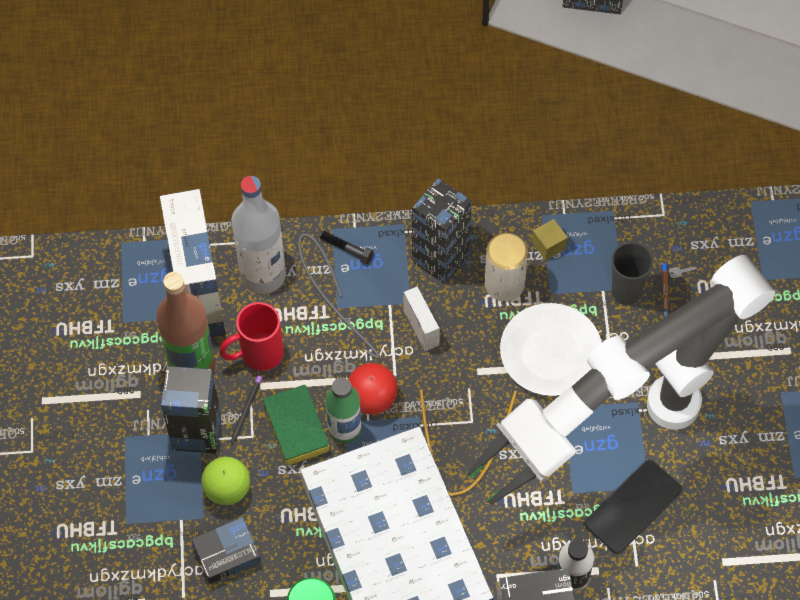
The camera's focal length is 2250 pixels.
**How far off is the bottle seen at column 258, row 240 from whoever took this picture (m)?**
3.53 m

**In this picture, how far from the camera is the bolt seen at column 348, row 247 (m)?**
3.71 m

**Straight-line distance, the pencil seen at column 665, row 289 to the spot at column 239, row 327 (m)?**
0.70 m

